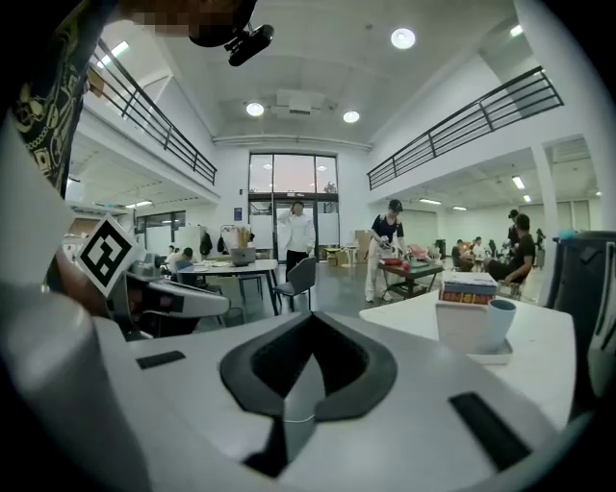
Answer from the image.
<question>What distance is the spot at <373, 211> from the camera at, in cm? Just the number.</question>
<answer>582.3</answer>
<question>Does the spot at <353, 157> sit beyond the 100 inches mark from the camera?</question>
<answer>Yes</answer>
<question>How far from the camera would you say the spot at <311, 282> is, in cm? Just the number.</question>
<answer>173.0</answer>
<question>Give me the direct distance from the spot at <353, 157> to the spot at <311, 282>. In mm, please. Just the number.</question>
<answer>5986</answer>
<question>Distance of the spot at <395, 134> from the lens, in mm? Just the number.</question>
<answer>3836</answer>
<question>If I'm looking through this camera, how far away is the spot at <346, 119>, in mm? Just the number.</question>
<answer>3994</answer>
